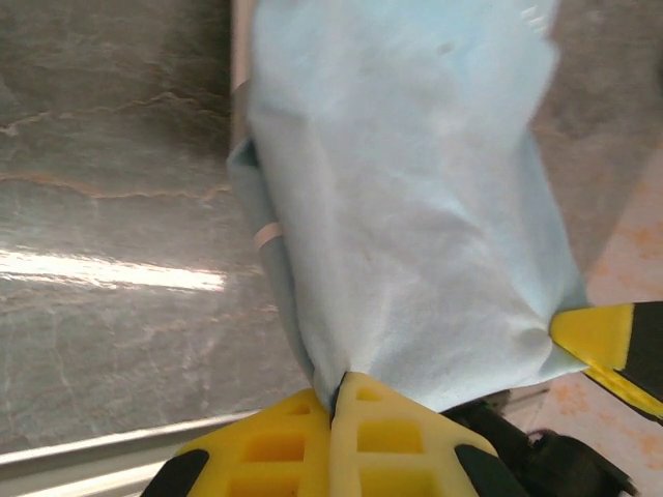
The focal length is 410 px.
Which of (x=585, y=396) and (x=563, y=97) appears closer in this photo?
(x=563, y=97)

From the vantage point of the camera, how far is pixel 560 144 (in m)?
0.37

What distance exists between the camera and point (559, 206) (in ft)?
1.41

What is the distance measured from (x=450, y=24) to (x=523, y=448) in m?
0.41

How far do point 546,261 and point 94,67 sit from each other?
227 millimetres

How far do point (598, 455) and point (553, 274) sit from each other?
0.893ft

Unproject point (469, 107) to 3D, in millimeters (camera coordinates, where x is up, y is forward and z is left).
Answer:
(76, 215, -76)

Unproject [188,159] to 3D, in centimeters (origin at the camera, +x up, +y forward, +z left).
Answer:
(3.5, 16.1, 5.5)

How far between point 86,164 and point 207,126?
46 mm

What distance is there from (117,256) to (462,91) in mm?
183

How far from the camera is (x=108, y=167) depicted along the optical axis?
0.471 feet

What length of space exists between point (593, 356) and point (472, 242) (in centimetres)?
9.0

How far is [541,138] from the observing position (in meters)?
0.34

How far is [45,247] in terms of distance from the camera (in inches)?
5.52

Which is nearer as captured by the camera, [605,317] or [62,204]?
[62,204]

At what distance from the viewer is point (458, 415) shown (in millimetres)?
452

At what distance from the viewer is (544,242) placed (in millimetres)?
223

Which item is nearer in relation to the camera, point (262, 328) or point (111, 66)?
point (111, 66)

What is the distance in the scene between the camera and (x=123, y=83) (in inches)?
5.38

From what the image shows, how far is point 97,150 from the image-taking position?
0.14 meters

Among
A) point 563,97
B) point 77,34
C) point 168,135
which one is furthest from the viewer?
point 563,97

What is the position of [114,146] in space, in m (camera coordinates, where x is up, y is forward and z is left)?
(0.036, 0.142, 0.075)

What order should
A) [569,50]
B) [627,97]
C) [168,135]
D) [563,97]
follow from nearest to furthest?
[168,135] < [569,50] < [563,97] < [627,97]
